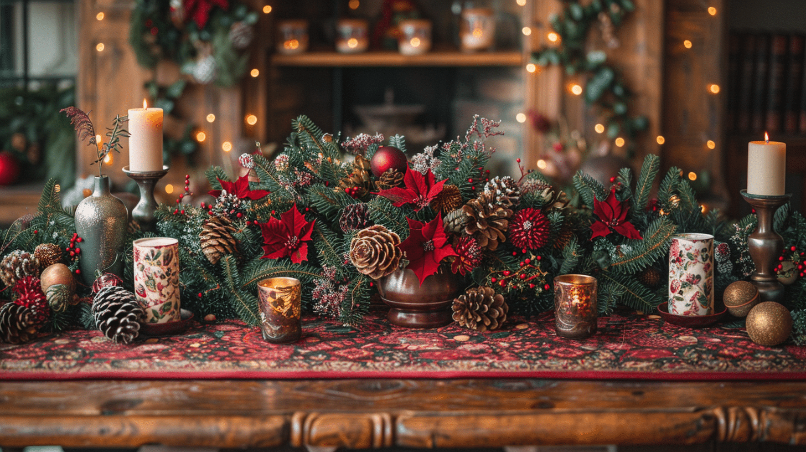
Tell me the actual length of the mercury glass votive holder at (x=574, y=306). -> 0.09 m
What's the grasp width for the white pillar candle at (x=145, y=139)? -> 0.05 m
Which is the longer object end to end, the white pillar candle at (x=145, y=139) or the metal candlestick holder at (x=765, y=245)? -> The metal candlestick holder
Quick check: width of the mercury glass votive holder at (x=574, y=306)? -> 0.06 m
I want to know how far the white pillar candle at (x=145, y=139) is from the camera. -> 1.71 m
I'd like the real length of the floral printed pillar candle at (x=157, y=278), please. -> 0.12 m
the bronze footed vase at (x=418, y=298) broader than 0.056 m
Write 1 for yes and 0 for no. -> 1
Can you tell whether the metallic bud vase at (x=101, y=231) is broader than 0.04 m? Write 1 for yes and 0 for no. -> 1
